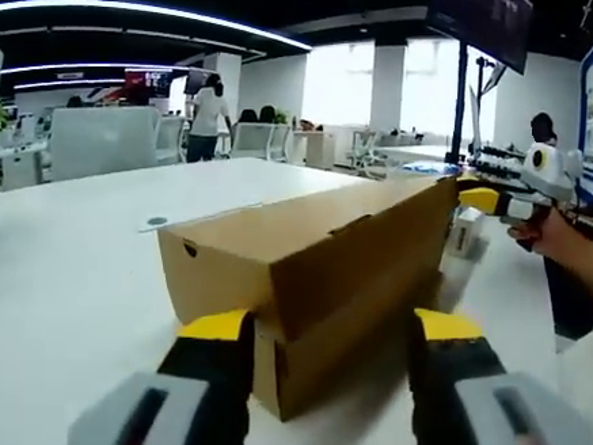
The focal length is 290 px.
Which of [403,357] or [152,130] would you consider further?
[152,130]

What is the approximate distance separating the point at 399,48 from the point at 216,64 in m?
3.888

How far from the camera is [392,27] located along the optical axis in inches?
152.62

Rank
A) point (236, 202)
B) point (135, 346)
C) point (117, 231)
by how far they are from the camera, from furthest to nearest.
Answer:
point (236, 202) > point (117, 231) > point (135, 346)

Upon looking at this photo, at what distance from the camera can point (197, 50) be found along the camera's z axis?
17.529 ft

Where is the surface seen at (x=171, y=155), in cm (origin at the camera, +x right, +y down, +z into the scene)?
(-126.2, -63.4, 260.8)

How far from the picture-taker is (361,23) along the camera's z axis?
3.657 m

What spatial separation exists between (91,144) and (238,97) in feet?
19.240

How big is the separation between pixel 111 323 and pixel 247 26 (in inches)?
198.74

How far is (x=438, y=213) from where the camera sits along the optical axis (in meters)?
0.279

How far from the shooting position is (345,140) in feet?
17.101

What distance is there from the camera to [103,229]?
0.425m

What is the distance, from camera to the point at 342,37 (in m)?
4.607

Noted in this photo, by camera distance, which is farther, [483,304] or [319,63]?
[319,63]

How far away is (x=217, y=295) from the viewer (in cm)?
14.8

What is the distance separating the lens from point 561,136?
9.199 feet

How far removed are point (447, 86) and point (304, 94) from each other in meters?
2.862

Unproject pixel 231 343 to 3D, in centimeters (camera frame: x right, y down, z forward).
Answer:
(-2.3, 4.3, 9.2)

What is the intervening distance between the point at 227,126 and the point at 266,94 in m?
2.964

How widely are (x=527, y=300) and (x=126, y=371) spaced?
1.426ft

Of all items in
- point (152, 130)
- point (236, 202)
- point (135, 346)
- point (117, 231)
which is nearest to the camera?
point (135, 346)

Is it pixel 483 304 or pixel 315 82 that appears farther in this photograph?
pixel 315 82

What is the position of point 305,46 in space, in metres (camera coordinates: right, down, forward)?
(0.123, -3.513, 4.971)
